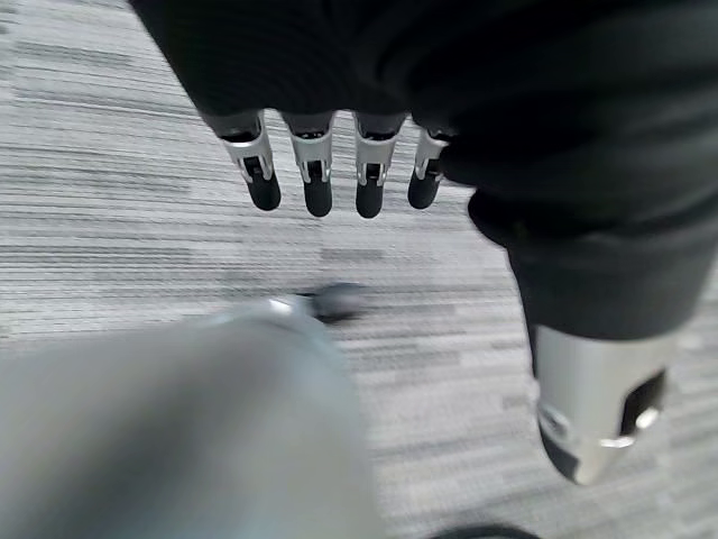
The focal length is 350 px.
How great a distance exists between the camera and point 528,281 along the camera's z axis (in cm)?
7.5

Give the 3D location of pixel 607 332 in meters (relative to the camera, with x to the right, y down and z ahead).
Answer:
(0.050, 0.009, 0.073)

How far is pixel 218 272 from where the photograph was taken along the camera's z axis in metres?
0.59

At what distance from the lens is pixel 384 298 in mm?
659

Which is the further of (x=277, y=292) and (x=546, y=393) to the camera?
(x=277, y=292)

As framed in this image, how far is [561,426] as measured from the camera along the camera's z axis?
10.0 cm

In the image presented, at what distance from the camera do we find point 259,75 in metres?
0.07

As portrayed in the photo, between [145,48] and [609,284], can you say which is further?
[145,48]

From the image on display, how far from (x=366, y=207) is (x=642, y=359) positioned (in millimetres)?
149

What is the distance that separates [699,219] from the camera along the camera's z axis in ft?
0.20

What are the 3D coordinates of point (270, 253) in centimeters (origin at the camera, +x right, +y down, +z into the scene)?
(-16.7, -6.5, 61.3)

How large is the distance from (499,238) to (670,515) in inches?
47.99

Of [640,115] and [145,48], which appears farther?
[145,48]

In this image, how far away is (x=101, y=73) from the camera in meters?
0.56

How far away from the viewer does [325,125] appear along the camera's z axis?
0.443 ft

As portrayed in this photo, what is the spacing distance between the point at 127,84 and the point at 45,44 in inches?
5.53

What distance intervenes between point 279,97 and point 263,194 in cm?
9.9

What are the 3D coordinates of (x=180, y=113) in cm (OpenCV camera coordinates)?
(-31.2, -29.5, 58.9)

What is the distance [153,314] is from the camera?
0.57m

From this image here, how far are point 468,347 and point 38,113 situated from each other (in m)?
0.83

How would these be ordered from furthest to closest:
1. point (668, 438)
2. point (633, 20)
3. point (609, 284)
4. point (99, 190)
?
point (668, 438)
point (99, 190)
point (609, 284)
point (633, 20)

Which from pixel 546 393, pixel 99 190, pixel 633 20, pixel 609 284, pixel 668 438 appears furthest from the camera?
pixel 668 438

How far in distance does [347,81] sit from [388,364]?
616mm
